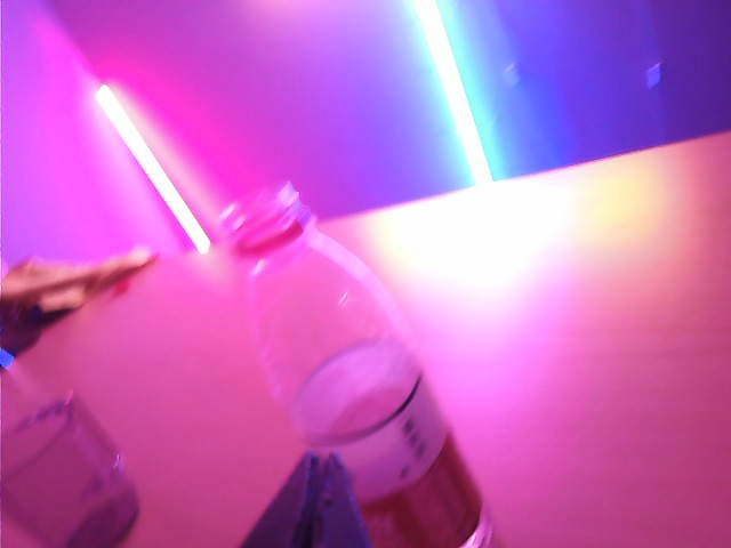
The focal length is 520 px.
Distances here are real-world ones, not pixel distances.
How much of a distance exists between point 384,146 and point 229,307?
55.78 inches

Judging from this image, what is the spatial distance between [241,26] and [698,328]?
6.578ft

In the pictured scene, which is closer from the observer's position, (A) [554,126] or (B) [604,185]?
(B) [604,185]

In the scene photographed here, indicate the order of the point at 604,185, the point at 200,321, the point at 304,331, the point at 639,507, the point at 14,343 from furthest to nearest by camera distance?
the point at 14,343, the point at 200,321, the point at 604,185, the point at 639,507, the point at 304,331

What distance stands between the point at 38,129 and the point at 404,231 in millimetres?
1970

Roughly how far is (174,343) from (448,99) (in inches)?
56.51

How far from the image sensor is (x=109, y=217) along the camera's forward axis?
2276 mm

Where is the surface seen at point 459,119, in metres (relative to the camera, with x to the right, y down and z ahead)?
(0.312, -0.545, 1.852)

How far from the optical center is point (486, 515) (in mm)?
262

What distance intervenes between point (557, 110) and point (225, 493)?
166.0cm

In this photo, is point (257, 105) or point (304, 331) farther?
point (257, 105)

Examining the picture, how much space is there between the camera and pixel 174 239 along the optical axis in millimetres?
2568

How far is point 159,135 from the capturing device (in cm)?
239.4

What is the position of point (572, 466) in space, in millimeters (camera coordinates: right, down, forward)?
(117, 113, 305)

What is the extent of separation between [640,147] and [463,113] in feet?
1.92

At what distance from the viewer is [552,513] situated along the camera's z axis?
28.4cm

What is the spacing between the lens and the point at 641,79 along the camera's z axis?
1.58m

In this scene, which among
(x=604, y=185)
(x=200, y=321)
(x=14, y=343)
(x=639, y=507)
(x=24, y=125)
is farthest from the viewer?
(x=24, y=125)

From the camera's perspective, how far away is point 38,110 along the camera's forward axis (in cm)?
206.0

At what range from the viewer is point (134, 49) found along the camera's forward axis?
218.6 centimetres

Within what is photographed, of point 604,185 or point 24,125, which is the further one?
point 24,125

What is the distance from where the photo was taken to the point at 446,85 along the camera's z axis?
1.81 m

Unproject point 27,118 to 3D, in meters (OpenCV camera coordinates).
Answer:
(-1.337, -0.600, 2.023)
